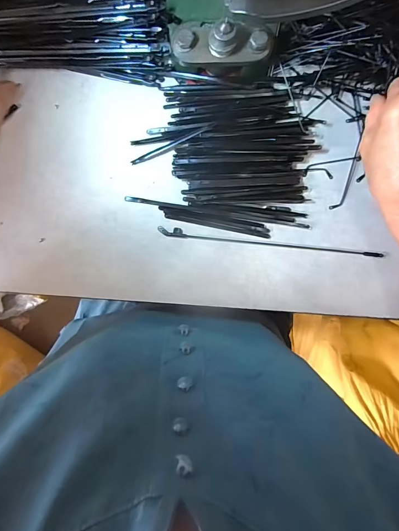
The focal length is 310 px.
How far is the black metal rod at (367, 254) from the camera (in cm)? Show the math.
Edge pixels: (158, 230), (382, 253)
Real size ≈ 21.3 cm
Size in pixels = √((382 − 158)² + (253 − 230)²) = 225 px
Distance from the camera = focal length × real size / size in pixels = 310 × 21.3 / 225 = 29.3 cm
